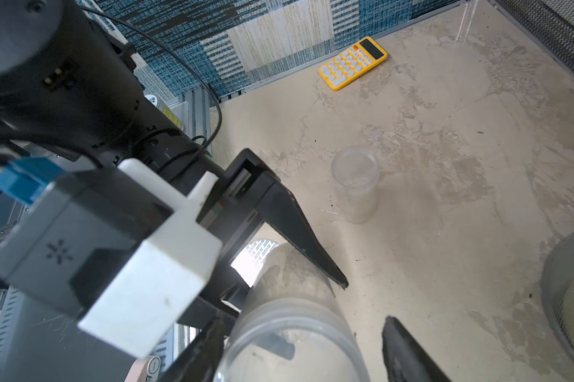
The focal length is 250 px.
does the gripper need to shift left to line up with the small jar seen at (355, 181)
no
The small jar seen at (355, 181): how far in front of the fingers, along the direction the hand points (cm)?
23.1 cm
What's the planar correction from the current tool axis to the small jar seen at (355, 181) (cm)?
6.5 cm right and 3.7 cm down
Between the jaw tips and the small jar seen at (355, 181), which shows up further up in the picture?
the small jar seen at (355, 181)
